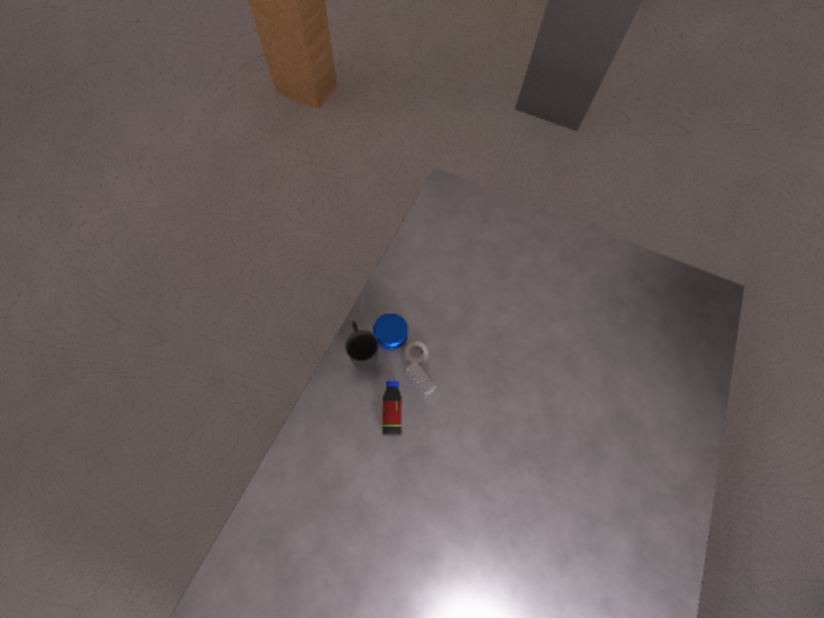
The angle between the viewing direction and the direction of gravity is 24 degrees.
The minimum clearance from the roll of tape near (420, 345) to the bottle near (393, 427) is 5.7 cm.
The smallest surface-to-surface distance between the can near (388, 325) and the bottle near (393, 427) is 8.4 cm.
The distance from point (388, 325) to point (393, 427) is 23.9 cm.
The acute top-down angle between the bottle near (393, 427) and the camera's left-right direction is 90 degrees.
